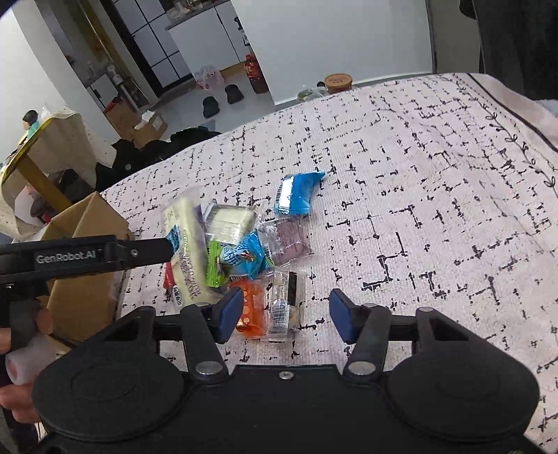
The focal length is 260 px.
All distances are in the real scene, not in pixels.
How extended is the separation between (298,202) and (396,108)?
0.667 ft

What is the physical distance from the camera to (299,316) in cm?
19.7

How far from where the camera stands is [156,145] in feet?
4.490

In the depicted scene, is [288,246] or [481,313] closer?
[481,313]

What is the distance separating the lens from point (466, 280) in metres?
0.163

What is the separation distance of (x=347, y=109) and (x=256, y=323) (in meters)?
0.299

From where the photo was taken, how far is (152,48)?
2.173 meters

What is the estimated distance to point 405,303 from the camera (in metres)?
0.174

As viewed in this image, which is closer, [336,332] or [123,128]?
[336,332]

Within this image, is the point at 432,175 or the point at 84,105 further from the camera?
the point at 84,105

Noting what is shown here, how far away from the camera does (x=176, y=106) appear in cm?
214.2

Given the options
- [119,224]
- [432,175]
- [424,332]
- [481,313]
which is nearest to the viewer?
[424,332]

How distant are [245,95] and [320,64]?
742 millimetres

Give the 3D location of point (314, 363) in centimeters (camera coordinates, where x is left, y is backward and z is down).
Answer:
(-2.0, -17.1, 9.7)

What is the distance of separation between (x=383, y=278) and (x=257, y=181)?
19.4 cm

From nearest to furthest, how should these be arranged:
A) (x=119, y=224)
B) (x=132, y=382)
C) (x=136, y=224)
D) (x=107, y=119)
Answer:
(x=132, y=382) < (x=119, y=224) < (x=136, y=224) < (x=107, y=119)

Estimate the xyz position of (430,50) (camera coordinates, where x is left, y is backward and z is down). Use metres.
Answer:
(-0.774, -0.990, -0.966)

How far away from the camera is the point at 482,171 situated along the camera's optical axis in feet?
0.669

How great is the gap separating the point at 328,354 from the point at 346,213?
0.129 meters

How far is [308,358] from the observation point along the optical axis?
17.5 centimetres

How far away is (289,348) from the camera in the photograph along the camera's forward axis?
0.185 meters

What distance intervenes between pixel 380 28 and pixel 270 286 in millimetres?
1350

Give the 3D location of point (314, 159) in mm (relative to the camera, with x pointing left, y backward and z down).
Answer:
(-34, -302, -84)
